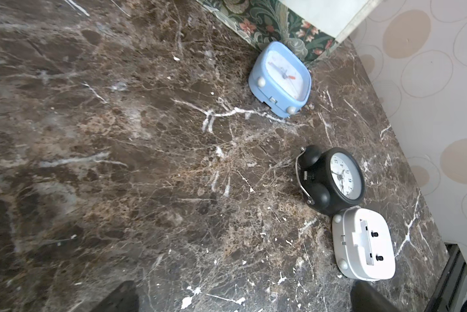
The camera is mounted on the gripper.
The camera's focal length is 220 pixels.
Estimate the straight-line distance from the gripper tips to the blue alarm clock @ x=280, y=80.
275 millimetres
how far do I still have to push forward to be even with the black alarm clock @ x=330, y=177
186 millimetres
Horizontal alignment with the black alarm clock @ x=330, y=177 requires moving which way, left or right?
right
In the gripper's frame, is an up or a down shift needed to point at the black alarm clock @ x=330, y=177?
down
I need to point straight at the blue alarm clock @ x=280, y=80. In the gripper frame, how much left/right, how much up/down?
51 millimetres right, 56 millimetres up
